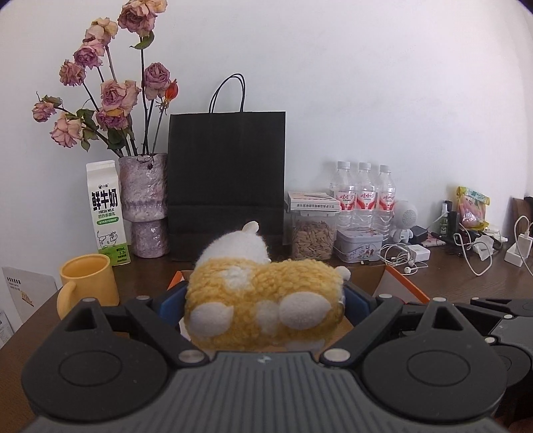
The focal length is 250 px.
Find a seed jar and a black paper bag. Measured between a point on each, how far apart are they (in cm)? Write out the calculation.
Seed jar: pixel (313, 236), depth ≈ 54.8 cm
Black paper bag: pixel (227, 187), depth ≈ 52.0 cm
Gap across the image ≈ 21.7 cm
Depth gap = 54.8 - 52.0 = 2.8 cm
Straight-line distance = √(gap across the image² + depth gap²) = √(21.7² + 2.8²) = 21.9 cm
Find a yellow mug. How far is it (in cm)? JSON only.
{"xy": [88, 283], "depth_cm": 29.4}
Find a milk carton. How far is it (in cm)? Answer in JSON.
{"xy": [107, 213], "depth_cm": 46.0}
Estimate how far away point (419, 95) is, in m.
0.587
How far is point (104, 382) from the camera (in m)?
0.040
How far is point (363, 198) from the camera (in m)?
0.609
